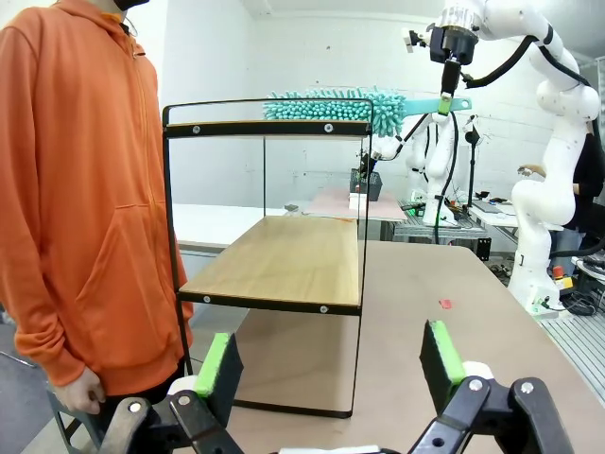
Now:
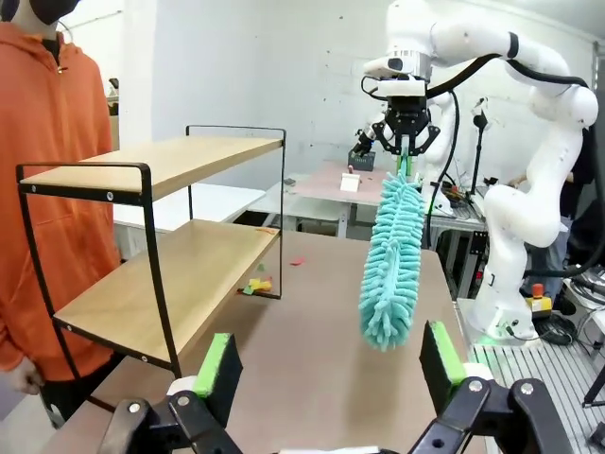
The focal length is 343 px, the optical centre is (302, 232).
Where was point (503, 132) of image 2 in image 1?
[489, 148]
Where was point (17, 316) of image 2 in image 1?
[81, 317]
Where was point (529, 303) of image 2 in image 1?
[554, 282]
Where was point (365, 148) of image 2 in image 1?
[369, 168]
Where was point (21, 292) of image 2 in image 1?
[91, 287]
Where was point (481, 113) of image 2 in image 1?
[473, 129]
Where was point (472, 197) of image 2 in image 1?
[469, 209]
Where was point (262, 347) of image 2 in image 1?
[360, 326]
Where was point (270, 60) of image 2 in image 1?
[262, 91]
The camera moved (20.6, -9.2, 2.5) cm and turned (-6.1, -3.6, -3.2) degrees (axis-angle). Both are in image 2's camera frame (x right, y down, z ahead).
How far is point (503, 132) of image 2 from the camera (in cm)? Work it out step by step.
Match in image 1: (489, 148)
Lens distortion: too large to triangulate
Estimated depth ≈ 295.8 cm
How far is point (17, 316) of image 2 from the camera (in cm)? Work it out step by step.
Match in image 1: (81, 317)
Lens distortion: too large to triangulate
Estimated depth ≈ 46.4 cm
